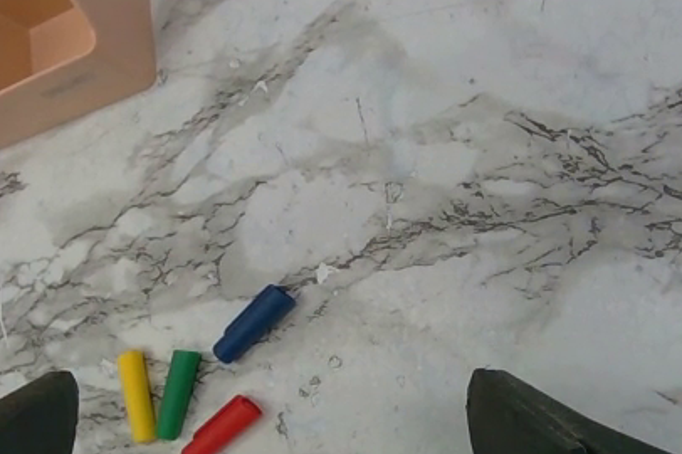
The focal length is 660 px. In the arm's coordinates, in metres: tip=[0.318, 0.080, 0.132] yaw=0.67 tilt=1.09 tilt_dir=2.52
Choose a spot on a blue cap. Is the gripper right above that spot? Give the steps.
Blue cap: pixel (267, 310)
Spot straight below the gripper: (423, 385)
Error right in the picture ≈ -0.061 m
Error up in the picture ≈ 0.031 m
Picture right, in the arm's axes = (cos(yaw), sin(yaw)) = (cos(0.67), sin(0.67)) = (0.784, 0.621)
Picture up, in the arm's axes = (-sin(yaw), cos(yaw)) = (-0.621, 0.784)
Move = error right · picture right + error up · picture up = -0.061 · (0.784, 0.621) + 0.031 · (-0.621, 0.784) = (-0.067, -0.014) m
New position = tip + move = (0.318, 0.080) + (-0.067, -0.014) = (0.251, 0.066) m
Distance to move = √((-0.067)² + (-0.014)²) = 0.068 m
Lined up (within 0.02 m)? 0.068 ≥ 0.02, so no
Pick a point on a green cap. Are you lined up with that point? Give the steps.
Green cap: pixel (185, 360)
Spot straight below the gripper: (423, 385)
Error right in the picture ≈ -0.104 m
Error up in the picture ≈ 0.012 m
Picture right, in the arm's axes = (cos(yaw), sin(yaw)) = (cos(0.67), sin(0.67)) = (0.784, 0.621)
Picture up, in the arm's axes = (-sin(yaw), cos(yaw)) = (-0.621, 0.784)
Move = error right · picture right + error up · picture up = -0.104 · (0.784, 0.621) + 0.012 · (-0.621, 0.784) = (-0.089, -0.055) m
New position = tip + move = (0.318, 0.080) + (-0.089, -0.055) = (0.229, 0.025) m
Distance to move = √((-0.089)² + (-0.055)²) = 0.105 m
Lined up (within 0.02 m)? 0.105 ≥ 0.02, so no
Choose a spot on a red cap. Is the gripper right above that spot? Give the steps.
Red cap: pixel (241, 411)
Spot straight below the gripper: (423, 385)
Error right in the picture ≈ -0.076 m
Error up in the picture ≈ -0.010 m
Picture right, in the arm's axes = (cos(yaw), sin(yaw)) = (cos(0.67), sin(0.67)) = (0.784, 0.621)
Picture up, in the arm's axes = (-sin(yaw), cos(yaw)) = (-0.621, 0.784)
Move = error right · picture right + error up · picture up = -0.076 · (0.784, 0.621) + (-0.010) · (-0.621, 0.784) = (-0.053, -0.055) m
New position = tip + move = (0.318, 0.080) + (-0.053, -0.055) = (0.265, 0.025) m
Distance to move = √((-0.053)² + (-0.055)²) = 0.076 m
Lined up (within 0.02 m)? 0.076 ≥ 0.02, so no
